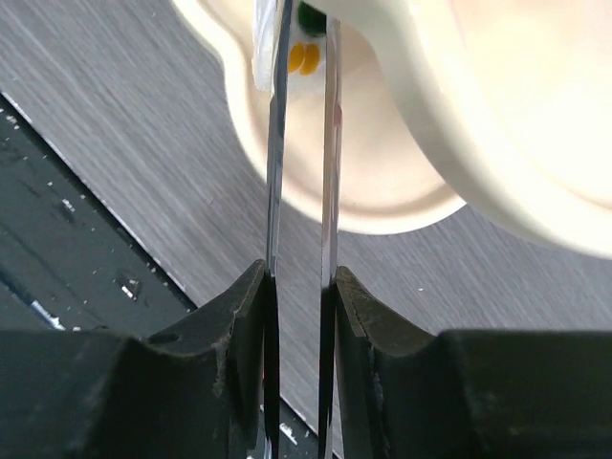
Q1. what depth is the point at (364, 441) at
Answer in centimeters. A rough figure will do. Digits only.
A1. 7

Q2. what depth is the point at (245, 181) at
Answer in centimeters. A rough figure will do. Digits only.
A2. 20

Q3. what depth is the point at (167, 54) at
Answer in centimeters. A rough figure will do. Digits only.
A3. 19

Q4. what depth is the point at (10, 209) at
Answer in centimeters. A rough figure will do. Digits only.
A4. 19

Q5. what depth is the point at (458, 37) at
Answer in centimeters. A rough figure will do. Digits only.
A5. 7

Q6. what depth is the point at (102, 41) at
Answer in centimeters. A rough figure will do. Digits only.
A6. 19

